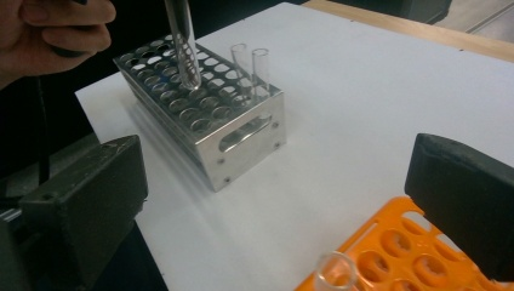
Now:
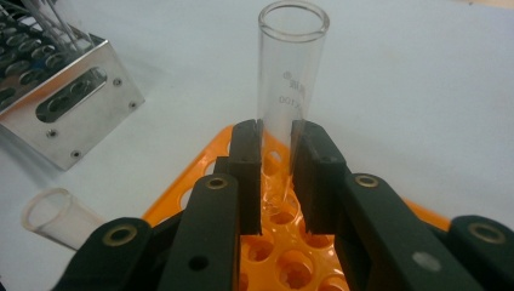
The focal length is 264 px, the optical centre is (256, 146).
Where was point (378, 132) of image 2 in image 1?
out of view
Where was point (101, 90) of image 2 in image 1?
[262, 130]
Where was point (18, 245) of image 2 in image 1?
[178, 250]
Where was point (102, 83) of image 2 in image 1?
[264, 124]
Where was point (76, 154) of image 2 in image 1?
[228, 180]
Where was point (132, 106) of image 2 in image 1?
[276, 146]
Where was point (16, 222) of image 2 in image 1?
[176, 228]
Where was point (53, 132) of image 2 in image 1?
[222, 160]
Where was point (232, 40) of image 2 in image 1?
[369, 100]
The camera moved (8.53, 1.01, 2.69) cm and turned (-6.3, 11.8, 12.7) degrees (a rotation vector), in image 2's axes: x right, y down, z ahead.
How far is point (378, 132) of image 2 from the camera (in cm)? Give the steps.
Same point in image 1: out of view, so can't triangulate
Estimated depth ~ 22.3 cm
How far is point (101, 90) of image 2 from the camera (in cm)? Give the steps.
Same point in image 1: (262, 130)
Lens distortion: small
With the camera's turn undone = (262, 130) rotated by (6.3, -11.8, -12.7) degrees = (200, 105)
Shift in x = 200 - 101 = 99 px
Pixels from centre = 200 - 256 = -56 px
Depth = (focal length * move right - pixels from centre * move ahead) / shift = (264 * 8.53 - (-56) * 2.69) / 99 = (2251.92 - (-150.64)) / 99 = 2402.56 / 99 = 24.3 cm
